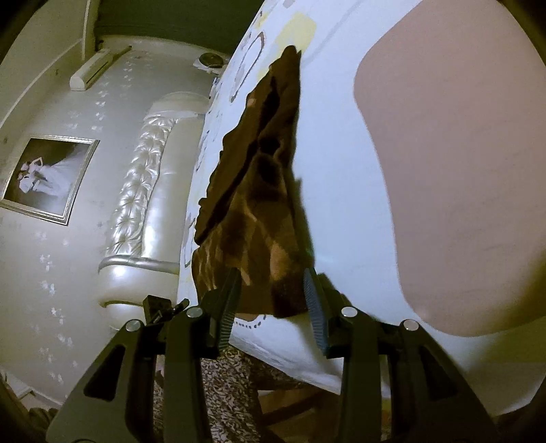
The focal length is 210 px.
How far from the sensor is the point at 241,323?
0.704 ft

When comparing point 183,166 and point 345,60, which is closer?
point 345,60

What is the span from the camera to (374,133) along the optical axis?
3.86 inches

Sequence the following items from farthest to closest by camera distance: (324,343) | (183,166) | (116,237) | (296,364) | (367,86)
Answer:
1. (183,166)
2. (116,237)
3. (296,364)
4. (367,86)
5. (324,343)

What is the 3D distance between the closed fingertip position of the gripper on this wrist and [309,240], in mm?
34

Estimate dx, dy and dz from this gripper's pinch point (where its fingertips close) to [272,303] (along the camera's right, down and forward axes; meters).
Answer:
(-0.002, 0.022, 0.014)

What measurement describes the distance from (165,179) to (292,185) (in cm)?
133.2

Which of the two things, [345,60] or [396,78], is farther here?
[345,60]

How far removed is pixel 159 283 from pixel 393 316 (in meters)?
1.220

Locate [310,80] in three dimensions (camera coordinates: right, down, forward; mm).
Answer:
(36, -137, 169)

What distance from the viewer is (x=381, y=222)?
0.089m

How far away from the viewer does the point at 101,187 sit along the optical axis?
1.279 m

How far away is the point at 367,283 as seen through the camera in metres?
0.090

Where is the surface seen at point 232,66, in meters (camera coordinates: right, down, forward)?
(-0.217, -0.807, 0.867)

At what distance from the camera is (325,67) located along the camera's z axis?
0.149 m

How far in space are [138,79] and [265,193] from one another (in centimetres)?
280.3

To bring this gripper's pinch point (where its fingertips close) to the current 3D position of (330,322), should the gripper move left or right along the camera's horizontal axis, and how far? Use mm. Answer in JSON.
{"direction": "right", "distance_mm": 20}

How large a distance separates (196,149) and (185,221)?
1.863 ft

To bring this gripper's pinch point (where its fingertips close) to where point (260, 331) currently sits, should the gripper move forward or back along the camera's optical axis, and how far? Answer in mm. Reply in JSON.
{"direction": "forward", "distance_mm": 47}

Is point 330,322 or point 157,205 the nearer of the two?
point 330,322

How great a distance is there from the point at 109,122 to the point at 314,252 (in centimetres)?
231.9

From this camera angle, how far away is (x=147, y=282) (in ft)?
3.280

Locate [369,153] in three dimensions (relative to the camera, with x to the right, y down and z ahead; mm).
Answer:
(51, -36, 101)

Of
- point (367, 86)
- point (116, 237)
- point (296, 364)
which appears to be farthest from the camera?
point (116, 237)

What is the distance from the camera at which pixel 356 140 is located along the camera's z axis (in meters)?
0.111

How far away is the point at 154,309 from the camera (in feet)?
1.222

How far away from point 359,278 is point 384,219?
32 millimetres
